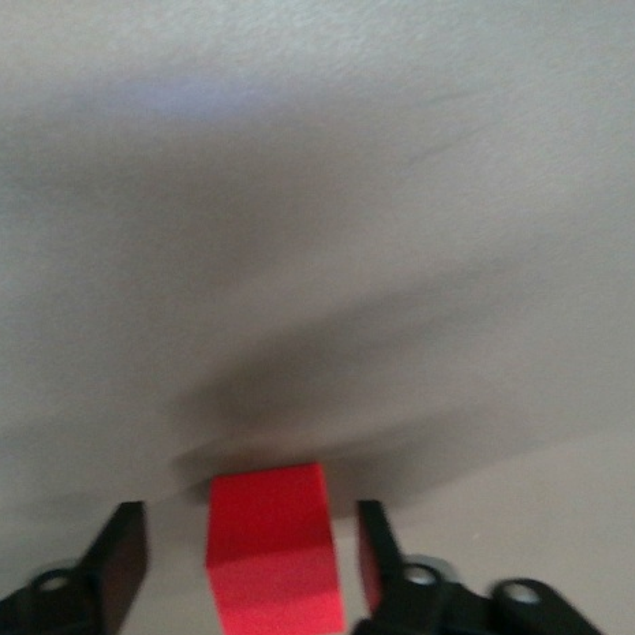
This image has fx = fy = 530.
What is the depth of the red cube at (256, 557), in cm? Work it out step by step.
Real size ≈ 3.5 cm
Endpoints: (205, 565), (333, 547)
Size in pixels = √((333 - 205)² + (565 - 547)²) = 129 px
Distance = focal length × real size / size in pixels = 530 × 3.5 / 129 = 14.4 cm
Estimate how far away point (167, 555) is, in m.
0.182
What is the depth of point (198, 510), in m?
0.174
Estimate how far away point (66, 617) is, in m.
0.096
